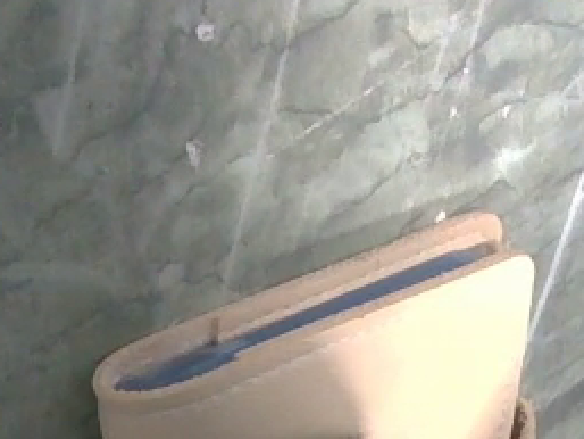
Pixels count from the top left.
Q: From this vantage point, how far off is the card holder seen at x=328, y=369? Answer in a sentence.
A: The distance between the lens and the card holder seen at x=328, y=369 is 5.5 in.
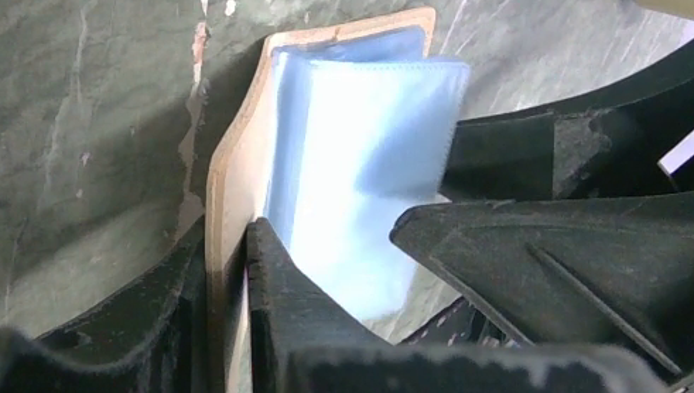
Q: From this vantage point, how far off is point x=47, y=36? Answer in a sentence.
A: The distance between the lens and point x=47, y=36 is 4.5 in.
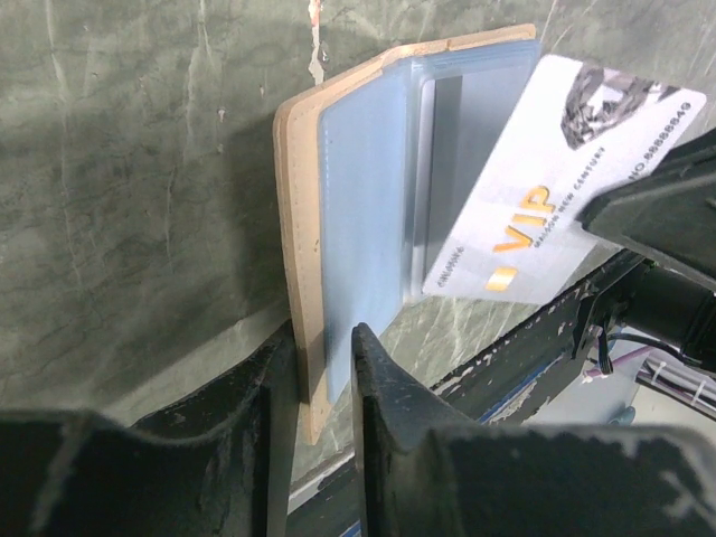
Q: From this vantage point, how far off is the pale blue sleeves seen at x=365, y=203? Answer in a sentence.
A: The distance between the lens and the pale blue sleeves seen at x=365, y=203 is 5.9 in.
